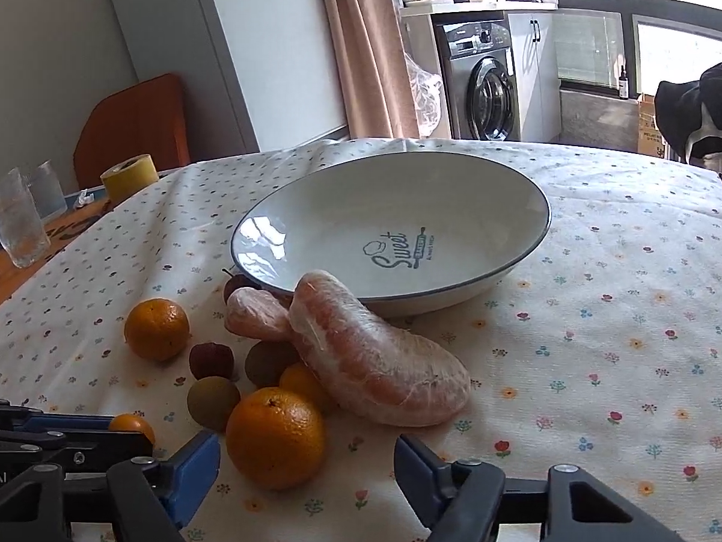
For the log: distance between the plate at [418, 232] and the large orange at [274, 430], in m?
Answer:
~0.201 m
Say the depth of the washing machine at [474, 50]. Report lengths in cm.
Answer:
~142.9 cm
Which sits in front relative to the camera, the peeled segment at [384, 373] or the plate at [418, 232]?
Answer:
the peeled segment
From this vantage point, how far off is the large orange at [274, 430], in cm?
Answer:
~16.9 cm
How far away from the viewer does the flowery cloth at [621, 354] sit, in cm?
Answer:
~18.5 cm
